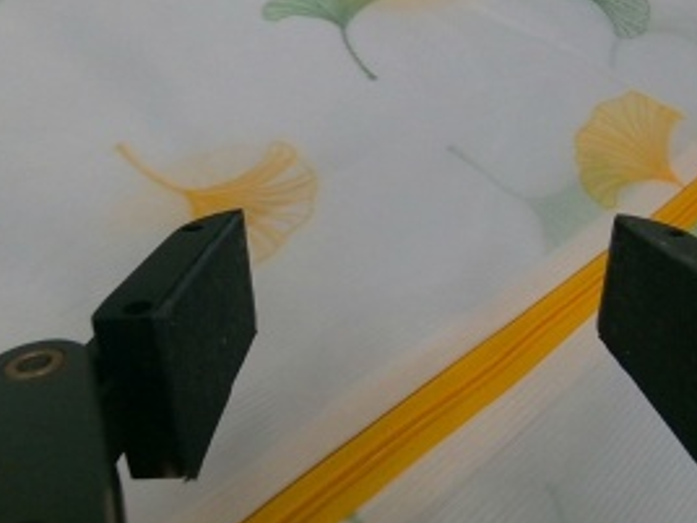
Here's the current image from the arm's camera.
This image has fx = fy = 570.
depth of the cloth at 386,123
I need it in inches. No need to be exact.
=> Looks like 7 inches.
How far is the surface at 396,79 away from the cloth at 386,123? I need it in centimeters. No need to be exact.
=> It's about 2 centimeters.
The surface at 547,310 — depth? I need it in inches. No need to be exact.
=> 6 inches or so.
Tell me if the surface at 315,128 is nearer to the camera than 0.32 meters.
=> Yes.
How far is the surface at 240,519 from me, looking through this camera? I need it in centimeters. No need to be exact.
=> It's roughly 11 centimeters from the lens.
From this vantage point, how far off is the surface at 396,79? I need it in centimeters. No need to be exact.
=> Estimated at 19 centimeters.
